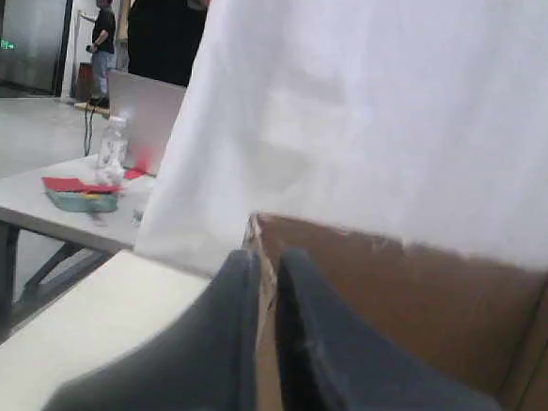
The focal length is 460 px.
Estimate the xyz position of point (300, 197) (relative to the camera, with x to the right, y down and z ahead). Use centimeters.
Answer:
(3.8, -1.1, 66.9)

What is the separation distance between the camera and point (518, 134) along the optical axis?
64.3 centimetres

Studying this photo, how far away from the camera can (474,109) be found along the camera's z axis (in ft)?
2.10

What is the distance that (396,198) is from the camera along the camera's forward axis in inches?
26.30

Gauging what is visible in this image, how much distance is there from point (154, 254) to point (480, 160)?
0.50m

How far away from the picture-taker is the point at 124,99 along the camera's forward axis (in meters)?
1.12

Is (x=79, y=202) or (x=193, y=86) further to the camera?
(x=79, y=202)

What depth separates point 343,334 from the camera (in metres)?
0.08

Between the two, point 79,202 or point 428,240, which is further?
point 79,202

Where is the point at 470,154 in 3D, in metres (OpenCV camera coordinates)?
(0.277, -0.072, 0.654)

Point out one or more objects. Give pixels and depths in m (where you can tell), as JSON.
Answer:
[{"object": "white cloth", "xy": [378, 97], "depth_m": 0.637}, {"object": "cardboard box", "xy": [396, 294]}]

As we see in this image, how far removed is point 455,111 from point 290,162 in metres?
0.24

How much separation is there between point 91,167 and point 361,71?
755mm

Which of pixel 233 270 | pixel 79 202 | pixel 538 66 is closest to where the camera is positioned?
pixel 233 270

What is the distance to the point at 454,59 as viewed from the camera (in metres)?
0.62

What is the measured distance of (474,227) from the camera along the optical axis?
67.8 cm

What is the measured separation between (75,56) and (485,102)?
193.85 inches

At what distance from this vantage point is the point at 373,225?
679mm
